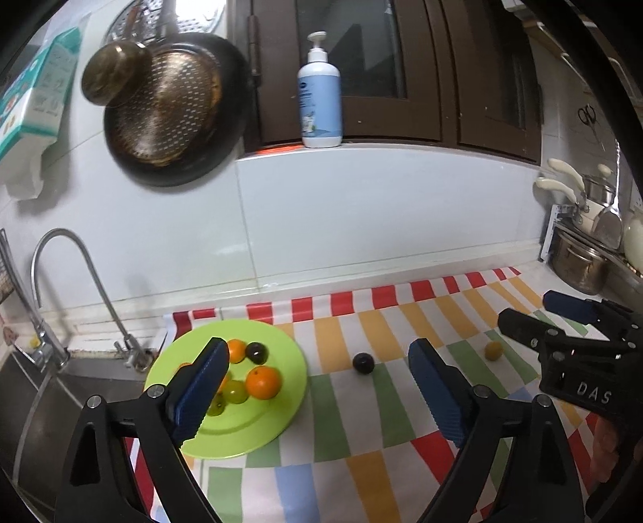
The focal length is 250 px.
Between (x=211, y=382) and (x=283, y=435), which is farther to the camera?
(x=283, y=435)

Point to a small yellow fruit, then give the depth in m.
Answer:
(493, 351), 0.261 m

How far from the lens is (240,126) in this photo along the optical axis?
26.4 cm

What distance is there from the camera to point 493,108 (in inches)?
14.05

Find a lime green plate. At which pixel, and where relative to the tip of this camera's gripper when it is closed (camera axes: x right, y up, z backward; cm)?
[257, 427], offset (-6.3, -12.6, -8.7)

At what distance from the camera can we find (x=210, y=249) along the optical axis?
35.2cm

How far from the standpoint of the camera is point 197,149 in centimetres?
24.8

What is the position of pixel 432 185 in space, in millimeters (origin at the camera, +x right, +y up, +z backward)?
(190, 147, -362)

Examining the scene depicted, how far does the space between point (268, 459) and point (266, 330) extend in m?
0.185

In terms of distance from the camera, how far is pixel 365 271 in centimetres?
41.5

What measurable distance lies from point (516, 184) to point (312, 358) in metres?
0.541

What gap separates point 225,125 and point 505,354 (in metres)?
0.486

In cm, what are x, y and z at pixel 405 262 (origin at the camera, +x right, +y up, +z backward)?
(15.4, 2.0, -42.1)

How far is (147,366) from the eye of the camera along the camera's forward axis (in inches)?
12.43

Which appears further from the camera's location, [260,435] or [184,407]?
[260,435]

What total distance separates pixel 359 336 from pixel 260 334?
142 millimetres

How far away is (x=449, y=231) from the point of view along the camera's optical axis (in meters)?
0.412

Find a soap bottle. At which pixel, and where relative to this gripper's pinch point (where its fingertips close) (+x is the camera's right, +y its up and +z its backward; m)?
(320, 93), offset (0.003, 0.282, -0.143)

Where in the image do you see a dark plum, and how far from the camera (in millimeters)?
(256, 352), 295 millimeters

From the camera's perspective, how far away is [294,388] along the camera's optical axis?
0.846 ft

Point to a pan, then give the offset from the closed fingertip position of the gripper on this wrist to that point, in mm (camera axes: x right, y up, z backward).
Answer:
[169,109], offset (-178, 231, -76)

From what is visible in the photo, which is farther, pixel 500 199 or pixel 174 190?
pixel 500 199

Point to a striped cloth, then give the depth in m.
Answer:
(362,451), 0.198 m
